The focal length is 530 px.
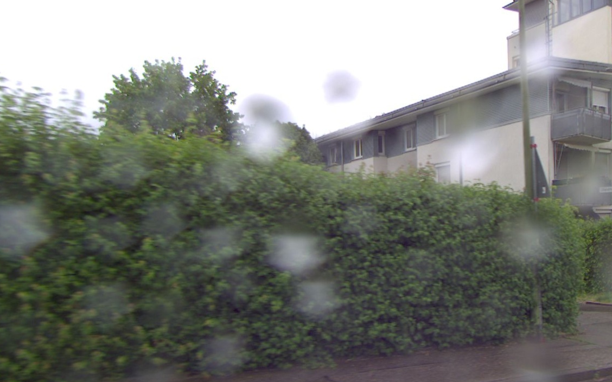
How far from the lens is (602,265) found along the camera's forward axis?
16.3 meters

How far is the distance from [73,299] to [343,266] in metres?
2.80

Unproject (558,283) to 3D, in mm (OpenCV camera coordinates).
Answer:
(3963, 1379, 7901)

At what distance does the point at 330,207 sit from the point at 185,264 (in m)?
1.74

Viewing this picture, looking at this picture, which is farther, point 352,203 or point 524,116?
point 524,116

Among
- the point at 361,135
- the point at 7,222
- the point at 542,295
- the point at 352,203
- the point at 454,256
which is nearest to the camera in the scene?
the point at 7,222

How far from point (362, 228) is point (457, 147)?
21.5 meters

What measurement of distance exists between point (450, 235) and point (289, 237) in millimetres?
2203

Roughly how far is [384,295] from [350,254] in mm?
686

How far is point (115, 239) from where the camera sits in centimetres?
537

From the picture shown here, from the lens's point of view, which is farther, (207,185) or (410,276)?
(410,276)

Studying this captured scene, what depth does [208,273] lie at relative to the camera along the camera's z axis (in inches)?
222

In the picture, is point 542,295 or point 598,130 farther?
point 598,130

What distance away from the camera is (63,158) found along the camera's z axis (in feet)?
17.4

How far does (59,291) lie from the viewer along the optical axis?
16.8ft

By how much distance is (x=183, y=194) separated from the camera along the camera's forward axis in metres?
5.61

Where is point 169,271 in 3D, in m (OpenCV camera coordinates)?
(-1.35, 0.78, 5.52)

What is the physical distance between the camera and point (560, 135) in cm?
2174

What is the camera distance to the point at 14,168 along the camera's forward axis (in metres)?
5.08

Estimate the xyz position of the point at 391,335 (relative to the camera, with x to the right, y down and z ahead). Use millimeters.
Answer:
(1079, 1748, 6545)

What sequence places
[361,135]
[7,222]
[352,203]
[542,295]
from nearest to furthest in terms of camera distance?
[7,222] < [352,203] < [542,295] < [361,135]

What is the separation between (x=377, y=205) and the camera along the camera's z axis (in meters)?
6.52

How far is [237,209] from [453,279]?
309 cm
